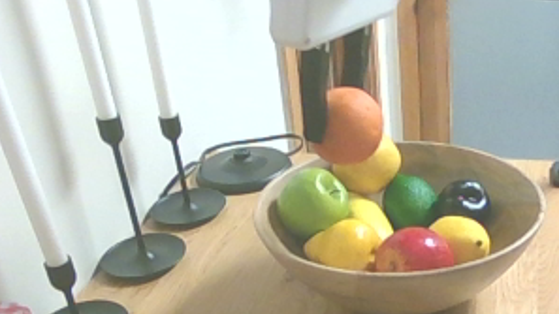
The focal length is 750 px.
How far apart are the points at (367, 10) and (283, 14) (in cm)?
12.4
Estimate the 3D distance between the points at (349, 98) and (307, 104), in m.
0.07
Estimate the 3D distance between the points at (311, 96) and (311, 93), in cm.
0.4
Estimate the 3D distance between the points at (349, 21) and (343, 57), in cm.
7.1
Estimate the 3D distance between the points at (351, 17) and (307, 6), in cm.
8.3
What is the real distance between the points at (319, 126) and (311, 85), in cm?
4.2
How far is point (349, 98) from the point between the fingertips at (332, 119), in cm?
3.2
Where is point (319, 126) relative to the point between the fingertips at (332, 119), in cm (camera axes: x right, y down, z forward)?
-1.1, 1.2, -3.4
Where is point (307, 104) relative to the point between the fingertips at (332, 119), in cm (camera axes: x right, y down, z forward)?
-2.1, -0.8, -4.3
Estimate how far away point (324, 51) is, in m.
0.65
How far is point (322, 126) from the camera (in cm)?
69.6
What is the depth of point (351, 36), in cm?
72.0
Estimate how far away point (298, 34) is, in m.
0.60
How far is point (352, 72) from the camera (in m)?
0.73
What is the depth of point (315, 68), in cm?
66.3
